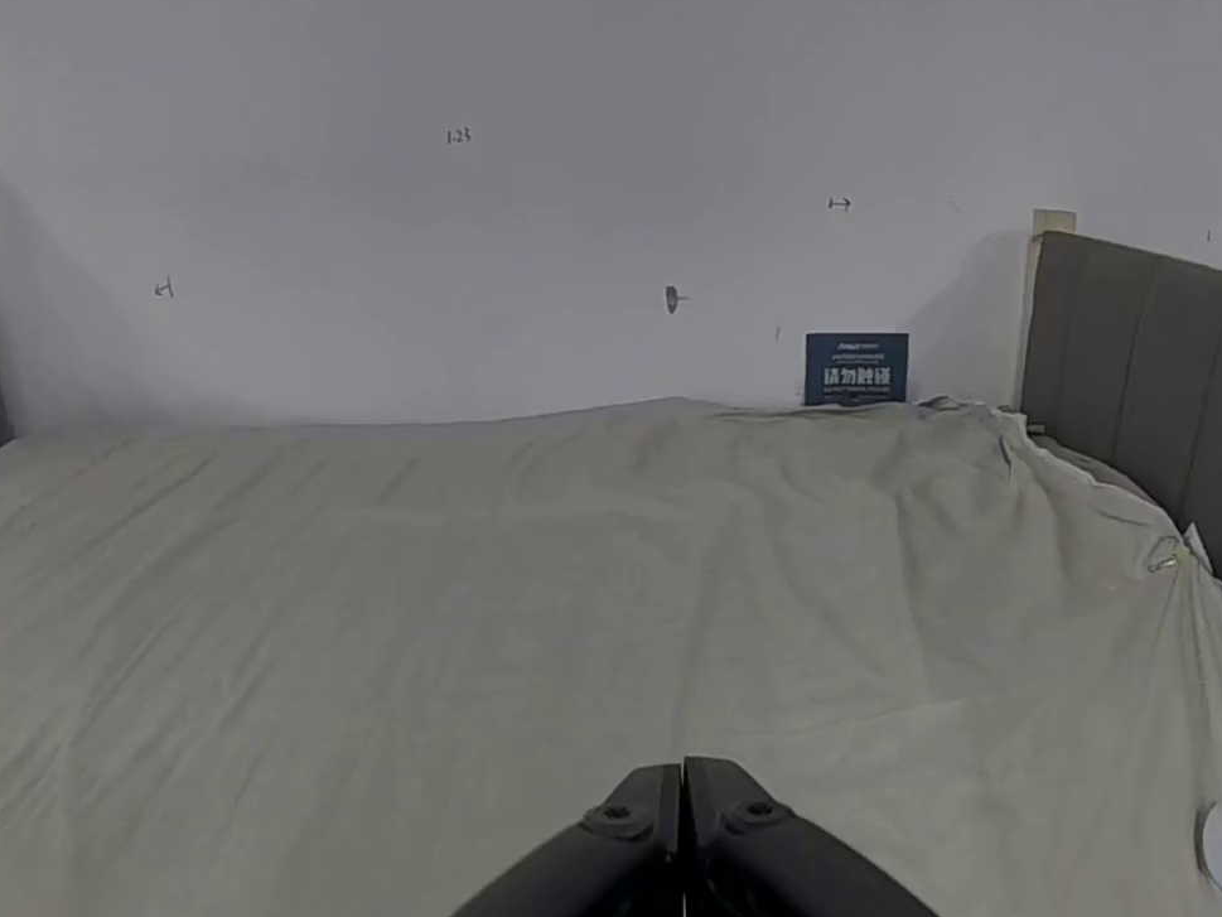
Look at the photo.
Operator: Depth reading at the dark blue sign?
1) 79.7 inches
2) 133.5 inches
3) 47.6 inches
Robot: 3
